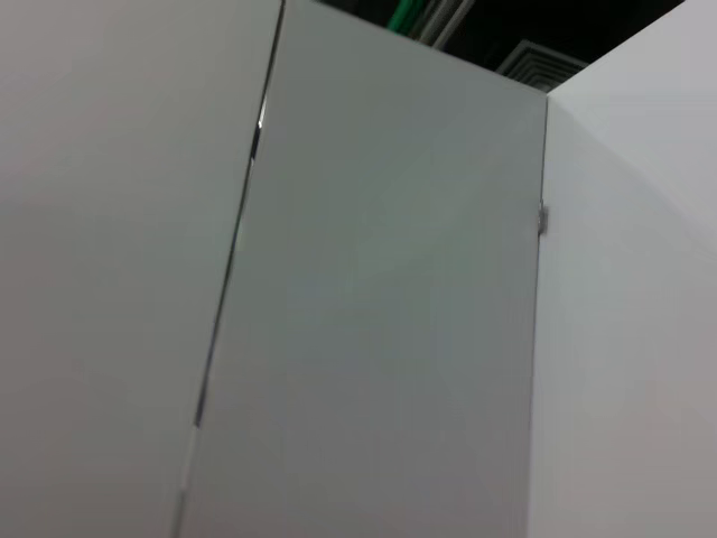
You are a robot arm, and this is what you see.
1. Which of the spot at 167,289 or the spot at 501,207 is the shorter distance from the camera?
spot at 167,289
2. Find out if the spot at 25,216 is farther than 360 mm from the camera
yes
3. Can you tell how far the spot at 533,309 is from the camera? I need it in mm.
911
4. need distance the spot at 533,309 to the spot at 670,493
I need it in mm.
297
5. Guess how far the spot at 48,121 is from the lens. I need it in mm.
712
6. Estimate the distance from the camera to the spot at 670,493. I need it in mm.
680
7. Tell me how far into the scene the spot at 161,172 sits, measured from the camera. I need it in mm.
743
